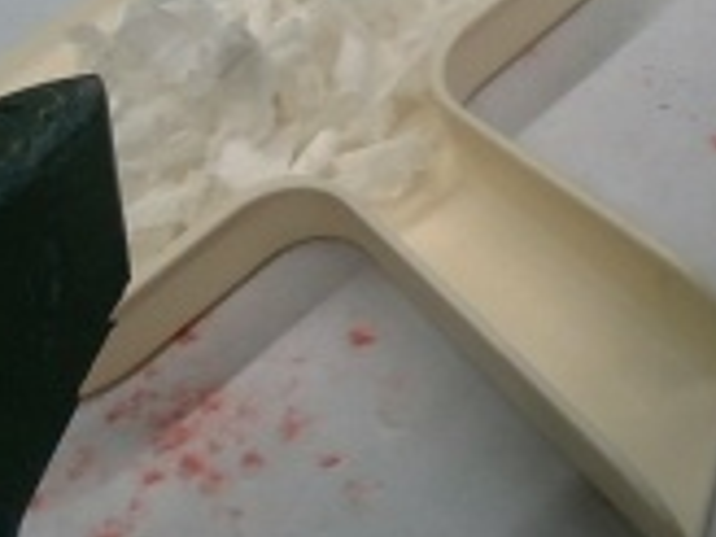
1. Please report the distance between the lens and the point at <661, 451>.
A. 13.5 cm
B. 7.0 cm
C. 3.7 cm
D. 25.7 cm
A. 13.5 cm
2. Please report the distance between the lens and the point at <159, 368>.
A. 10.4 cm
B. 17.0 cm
B. 17.0 cm
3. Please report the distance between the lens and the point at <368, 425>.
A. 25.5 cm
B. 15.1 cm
B. 15.1 cm
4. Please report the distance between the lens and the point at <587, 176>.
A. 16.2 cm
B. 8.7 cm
A. 16.2 cm
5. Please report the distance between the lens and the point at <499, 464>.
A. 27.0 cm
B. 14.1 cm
B. 14.1 cm
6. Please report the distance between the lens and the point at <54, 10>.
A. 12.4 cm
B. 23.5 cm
B. 23.5 cm
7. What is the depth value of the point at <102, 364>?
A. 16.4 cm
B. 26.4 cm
A. 16.4 cm
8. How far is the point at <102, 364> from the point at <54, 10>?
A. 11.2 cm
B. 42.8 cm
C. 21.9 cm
A. 11.2 cm
